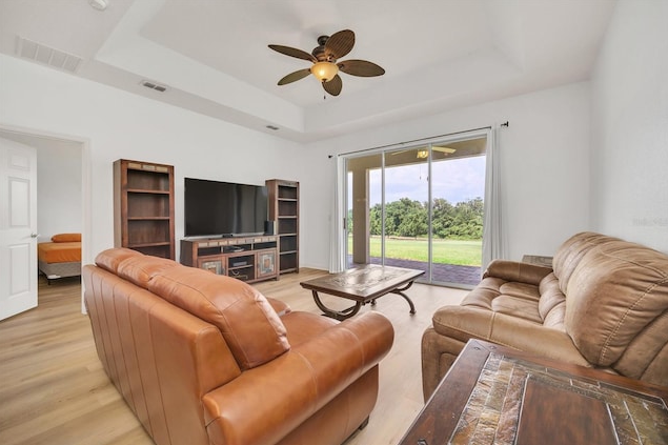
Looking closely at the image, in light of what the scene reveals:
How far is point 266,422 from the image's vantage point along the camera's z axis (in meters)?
0.83

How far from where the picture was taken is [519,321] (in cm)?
126

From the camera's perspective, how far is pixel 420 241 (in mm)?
4706

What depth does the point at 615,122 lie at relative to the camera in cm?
230

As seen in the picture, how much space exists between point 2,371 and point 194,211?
241cm

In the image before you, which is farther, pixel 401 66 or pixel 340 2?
pixel 401 66

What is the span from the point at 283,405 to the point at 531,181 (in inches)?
163

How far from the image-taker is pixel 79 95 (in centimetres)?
322

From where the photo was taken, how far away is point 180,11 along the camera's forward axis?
2.76m

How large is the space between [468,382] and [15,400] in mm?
2615

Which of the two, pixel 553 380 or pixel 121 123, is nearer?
pixel 553 380

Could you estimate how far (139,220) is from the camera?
372 centimetres

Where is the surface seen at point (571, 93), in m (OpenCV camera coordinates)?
(2.90, -1.58, 3.46)

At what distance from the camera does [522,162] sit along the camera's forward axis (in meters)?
3.79

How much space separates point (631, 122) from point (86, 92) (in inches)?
202

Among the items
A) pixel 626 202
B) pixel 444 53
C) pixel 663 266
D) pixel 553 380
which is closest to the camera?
pixel 553 380

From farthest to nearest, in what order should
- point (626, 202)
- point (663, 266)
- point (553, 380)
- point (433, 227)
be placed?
point (433, 227)
point (626, 202)
point (663, 266)
point (553, 380)

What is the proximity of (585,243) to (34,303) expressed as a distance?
5.52 m

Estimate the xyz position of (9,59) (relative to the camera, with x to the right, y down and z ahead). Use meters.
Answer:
(-3.19, -1.61, 2.78)

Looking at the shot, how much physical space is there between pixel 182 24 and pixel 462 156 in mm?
3935

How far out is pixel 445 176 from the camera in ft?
14.5

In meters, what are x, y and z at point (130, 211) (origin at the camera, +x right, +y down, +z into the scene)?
(-2.61, -0.13, 3.64)
